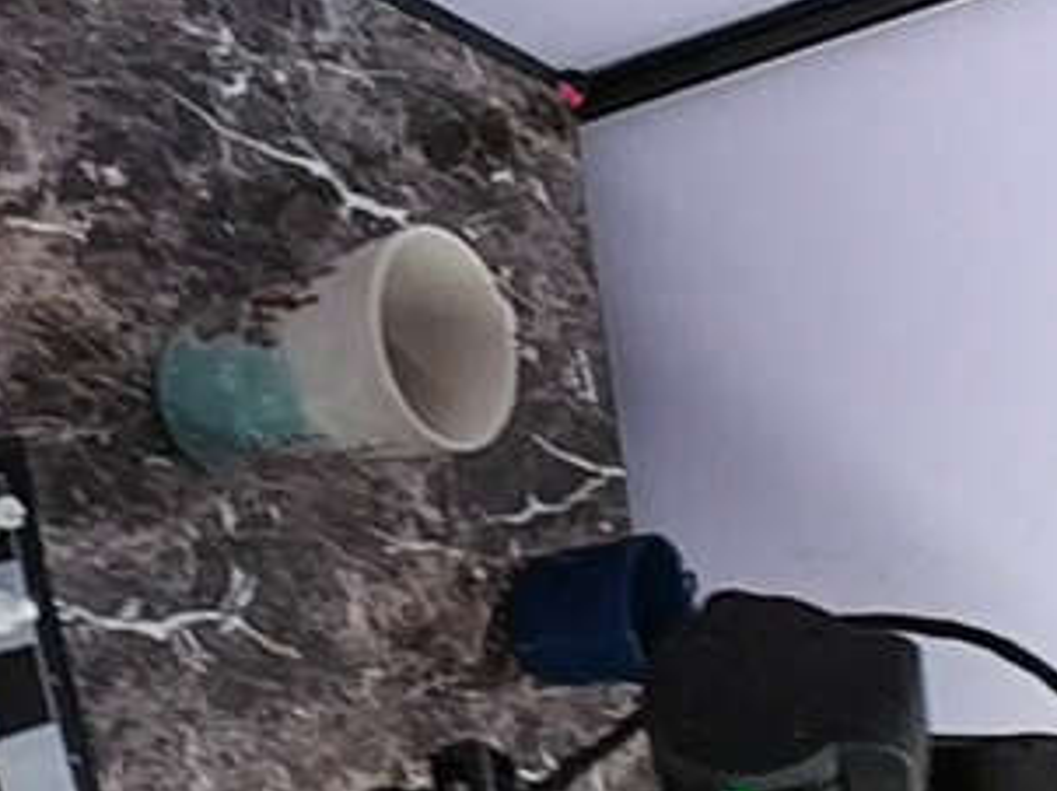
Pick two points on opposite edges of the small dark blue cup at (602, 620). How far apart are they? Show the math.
Real span ~ 8.0 cm
Edges: (598, 546), (606, 682)
Apparent span = sqrt((606 - 598)**2 + (682 - 546)**2) = 136 px
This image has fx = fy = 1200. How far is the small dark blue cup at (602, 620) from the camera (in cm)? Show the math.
Depth = focal length * real span / apparent span = 1200 * 8.0 / 136 = 70.6 cm
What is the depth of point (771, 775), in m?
0.26
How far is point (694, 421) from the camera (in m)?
0.93
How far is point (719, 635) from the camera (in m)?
0.30
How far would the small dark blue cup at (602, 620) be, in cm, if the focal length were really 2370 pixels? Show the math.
Depth = focal length * real span / apparent span = 2370 * 8.0 / 136 = 139.4 cm
